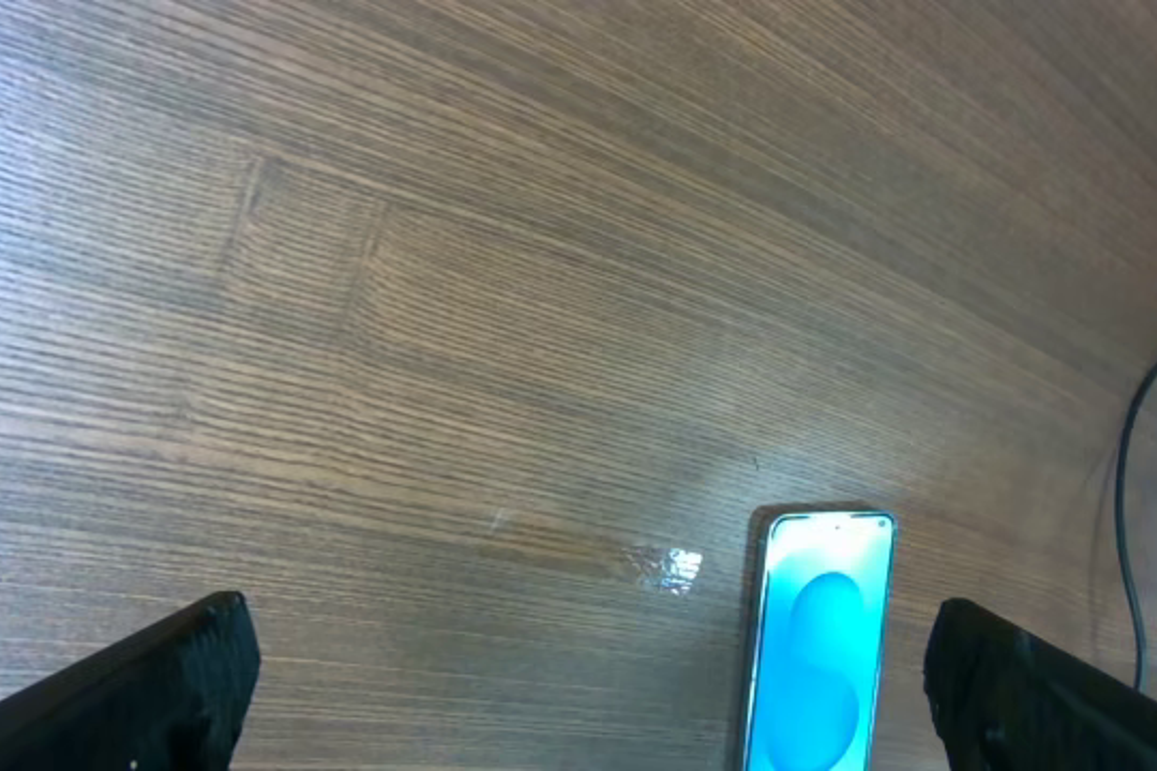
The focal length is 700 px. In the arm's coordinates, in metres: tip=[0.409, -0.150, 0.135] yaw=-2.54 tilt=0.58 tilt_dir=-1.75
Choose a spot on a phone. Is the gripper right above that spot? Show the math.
Phone: at (823, 577)
Where the gripper would land: (412, 463)
Gap right in the picture ~ 0.171 m
Gap up in the picture ~ -0.059 m
Picture right, in the arm's axes = (cos(yaw), sin(yaw)) = (cos(-2.54), sin(-2.54)) = (-0.824, -0.566)
Picture up, in the arm's axes = (-sin(yaw), cos(yaw)) = (0.566, -0.824)
Move = gap right * picture right + gap up * picture up = 0.171 * (-0.824, -0.566) + (-0.059) * (0.566, -0.824) = (-0.174, -0.048) m
Goal = tip + move = (0.409, -0.150) + (-0.174, -0.048) = (0.235, -0.198) m
Distance to move = sqrt((-0.174)**2 + (-0.048)**2) = 0.180 m
Lined up (within 0.02 m)? 0.180 >= 0.02, so no
